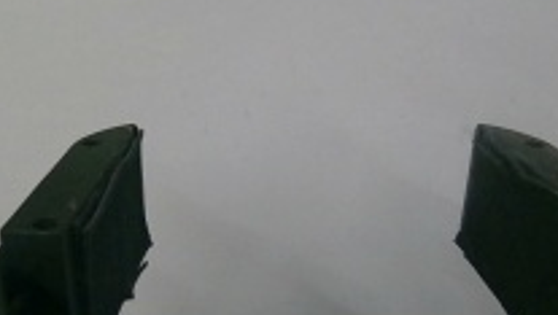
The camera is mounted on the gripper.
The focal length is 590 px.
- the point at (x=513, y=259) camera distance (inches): 3.4
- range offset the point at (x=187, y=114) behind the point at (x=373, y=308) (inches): 1.7
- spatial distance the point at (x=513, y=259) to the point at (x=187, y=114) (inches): 4.2
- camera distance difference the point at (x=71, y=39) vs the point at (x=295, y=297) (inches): 2.6
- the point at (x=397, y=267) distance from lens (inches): 5.2
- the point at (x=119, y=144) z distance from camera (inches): 3.6
